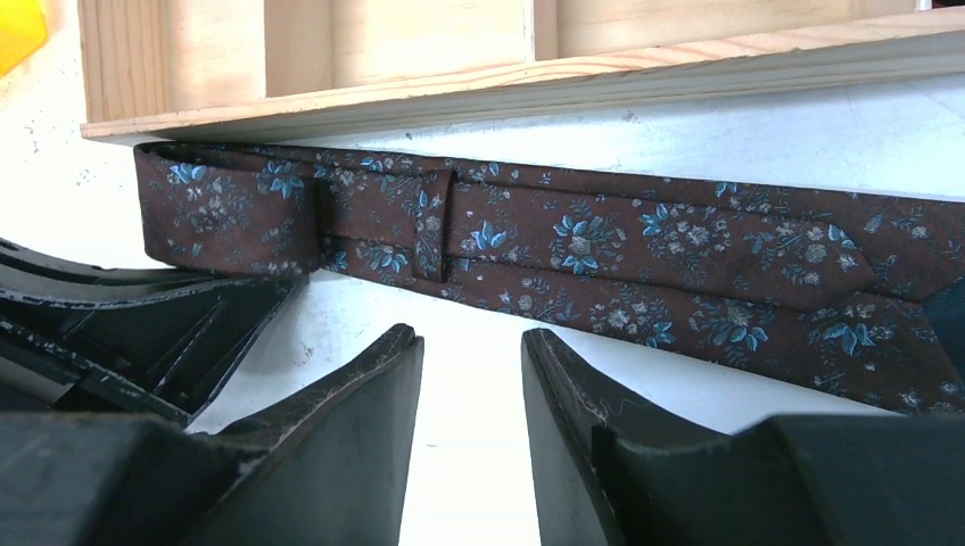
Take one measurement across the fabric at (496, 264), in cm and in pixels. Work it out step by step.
Actual size ~ 31.0 cm
Opposite edges: (145, 230), (924, 307)
Size in the image = sqrt((924 - 145)**2 + (307 - 230)**2) = 783 px
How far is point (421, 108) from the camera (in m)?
0.20
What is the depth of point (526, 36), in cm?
16.5
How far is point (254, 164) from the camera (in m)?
0.23
